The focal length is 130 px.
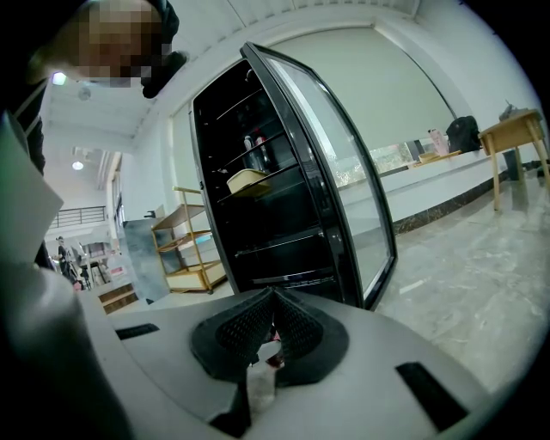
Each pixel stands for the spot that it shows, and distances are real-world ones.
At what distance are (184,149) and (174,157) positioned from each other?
0.233 m

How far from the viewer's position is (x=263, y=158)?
0.612 m

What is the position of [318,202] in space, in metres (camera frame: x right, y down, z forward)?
(0.086, -0.039, 0.248)

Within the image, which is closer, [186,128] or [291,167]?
[291,167]

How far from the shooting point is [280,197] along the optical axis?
640 millimetres

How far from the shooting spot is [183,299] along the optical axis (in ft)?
2.723

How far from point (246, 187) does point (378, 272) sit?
1.707ft

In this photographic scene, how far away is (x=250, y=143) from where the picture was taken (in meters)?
0.615

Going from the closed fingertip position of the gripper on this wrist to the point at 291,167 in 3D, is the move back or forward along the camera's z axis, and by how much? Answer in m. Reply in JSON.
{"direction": "forward", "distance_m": 0.238}

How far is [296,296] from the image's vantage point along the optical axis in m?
0.090

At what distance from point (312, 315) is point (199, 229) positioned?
1458mm

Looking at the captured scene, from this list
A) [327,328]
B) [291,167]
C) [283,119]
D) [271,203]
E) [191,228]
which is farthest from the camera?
[191,228]

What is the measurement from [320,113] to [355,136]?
18.4 centimetres

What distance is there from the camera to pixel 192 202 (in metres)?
1.378

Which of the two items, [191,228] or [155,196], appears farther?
[155,196]

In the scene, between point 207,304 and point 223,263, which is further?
point 223,263

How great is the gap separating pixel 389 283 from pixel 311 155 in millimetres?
488

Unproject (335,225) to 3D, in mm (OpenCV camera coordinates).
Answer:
(116, 7, 235)

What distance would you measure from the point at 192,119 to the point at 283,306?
0.727 metres

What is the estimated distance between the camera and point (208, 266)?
2.987ft

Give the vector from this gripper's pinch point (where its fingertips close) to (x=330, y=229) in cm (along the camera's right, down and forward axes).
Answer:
(11.6, -3.8, 13.6)

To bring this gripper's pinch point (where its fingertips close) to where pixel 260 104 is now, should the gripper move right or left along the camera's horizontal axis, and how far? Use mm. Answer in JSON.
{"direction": "left", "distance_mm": 64}

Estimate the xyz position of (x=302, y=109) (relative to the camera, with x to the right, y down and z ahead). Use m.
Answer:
(0.064, -0.269, 0.247)

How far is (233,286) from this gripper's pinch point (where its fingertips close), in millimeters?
383

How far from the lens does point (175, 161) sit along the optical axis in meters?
1.442

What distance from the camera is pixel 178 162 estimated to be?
1.424 m

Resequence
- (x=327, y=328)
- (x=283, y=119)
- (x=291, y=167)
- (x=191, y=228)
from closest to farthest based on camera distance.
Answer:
(x=327, y=328), (x=283, y=119), (x=291, y=167), (x=191, y=228)
